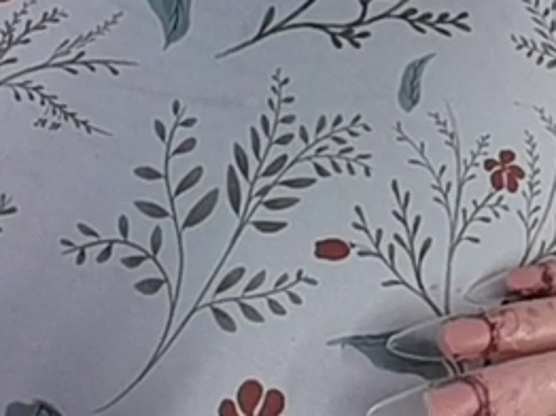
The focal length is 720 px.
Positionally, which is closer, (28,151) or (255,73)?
(28,151)

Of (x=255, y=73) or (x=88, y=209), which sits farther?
(x=255, y=73)

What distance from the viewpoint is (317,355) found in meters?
0.17

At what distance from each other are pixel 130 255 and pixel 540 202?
0.12 m

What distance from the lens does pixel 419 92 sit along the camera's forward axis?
0.21m

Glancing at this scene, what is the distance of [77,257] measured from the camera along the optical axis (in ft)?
0.56

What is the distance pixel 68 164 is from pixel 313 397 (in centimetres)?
8.2

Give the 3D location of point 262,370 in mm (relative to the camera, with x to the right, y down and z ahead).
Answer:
(-4, 39, 171)

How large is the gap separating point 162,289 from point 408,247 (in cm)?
6.6

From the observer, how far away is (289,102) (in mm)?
200

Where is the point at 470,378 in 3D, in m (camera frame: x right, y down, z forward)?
(0.041, 0.038, 0.152)

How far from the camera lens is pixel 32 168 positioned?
174mm

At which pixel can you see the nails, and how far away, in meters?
(461, 340), 0.168 meters

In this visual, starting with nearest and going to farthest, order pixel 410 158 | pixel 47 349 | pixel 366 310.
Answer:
1. pixel 47 349
2. pixel 366 310
3. pixel 410 158

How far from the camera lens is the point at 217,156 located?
0.619 feet

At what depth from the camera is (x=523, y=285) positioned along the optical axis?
7.38 inches

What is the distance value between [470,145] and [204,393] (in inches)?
4.20

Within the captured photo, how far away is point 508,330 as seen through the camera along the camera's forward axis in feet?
0.55
